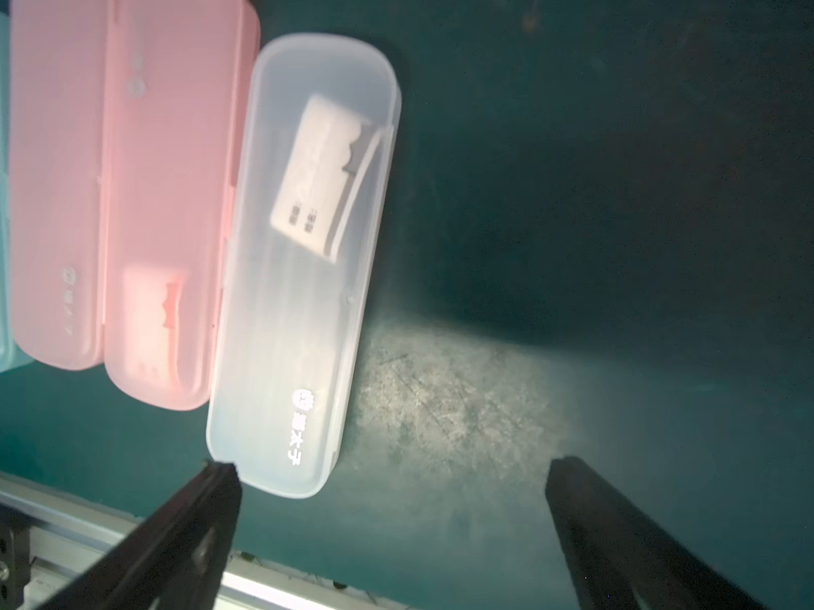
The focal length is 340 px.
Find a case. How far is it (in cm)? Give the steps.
Location: (323, 116)
Edges: (228, 254), (369, 274)
Size in pixels = √((369 − 228)² + (274 − 254)²) = 142 px
Real size ≈ 7.9 cm
Depth = focal length × real size ÷ size in pixels = 340 × 7.9 ÷ 142 = 18.9 cm
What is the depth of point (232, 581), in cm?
21.5
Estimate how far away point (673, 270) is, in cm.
15.6
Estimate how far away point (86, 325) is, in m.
0.206
